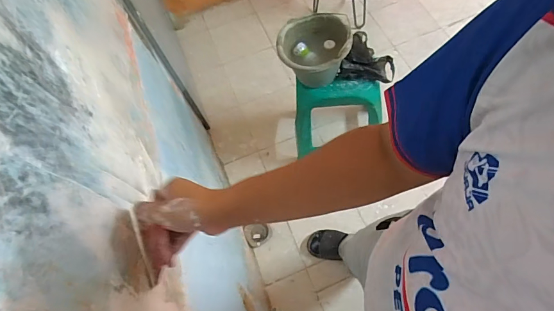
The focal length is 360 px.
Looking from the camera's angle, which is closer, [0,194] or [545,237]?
[545,237]

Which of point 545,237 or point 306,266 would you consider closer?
point 545,237

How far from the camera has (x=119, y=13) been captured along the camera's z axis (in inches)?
43.07

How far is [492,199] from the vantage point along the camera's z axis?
0.714 ft

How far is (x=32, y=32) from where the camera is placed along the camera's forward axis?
540 millimetres

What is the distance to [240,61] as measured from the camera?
2.035 metres

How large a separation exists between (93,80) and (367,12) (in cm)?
178.2

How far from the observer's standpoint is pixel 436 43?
189.3 cm

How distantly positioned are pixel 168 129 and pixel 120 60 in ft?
0.766

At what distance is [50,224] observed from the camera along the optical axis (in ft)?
1.300

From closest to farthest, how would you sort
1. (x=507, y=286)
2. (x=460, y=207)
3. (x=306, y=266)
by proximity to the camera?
(x=507, y=286) < (x=460, y=207) < (x=306, y=266)

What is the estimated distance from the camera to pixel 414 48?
1.879 m

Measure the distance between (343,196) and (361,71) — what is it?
88.9 centimetres

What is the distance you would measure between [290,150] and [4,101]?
1379mm

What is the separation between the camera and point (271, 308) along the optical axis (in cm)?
136.3

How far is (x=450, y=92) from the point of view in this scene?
0.314 m

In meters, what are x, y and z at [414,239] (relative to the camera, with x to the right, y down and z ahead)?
(0.145, 0.088, 0.368)

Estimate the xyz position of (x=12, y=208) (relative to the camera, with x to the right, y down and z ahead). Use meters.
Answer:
(-0.231, 0.047, 0.355)

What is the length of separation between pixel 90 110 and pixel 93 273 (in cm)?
28.3

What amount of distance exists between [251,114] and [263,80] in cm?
20.2

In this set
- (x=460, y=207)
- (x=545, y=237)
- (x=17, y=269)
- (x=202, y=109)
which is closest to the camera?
(x=545, y=237)

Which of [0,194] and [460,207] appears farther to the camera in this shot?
[0,194]

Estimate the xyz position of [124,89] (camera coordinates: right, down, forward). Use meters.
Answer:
(-0.332, -0.147, 0.855)
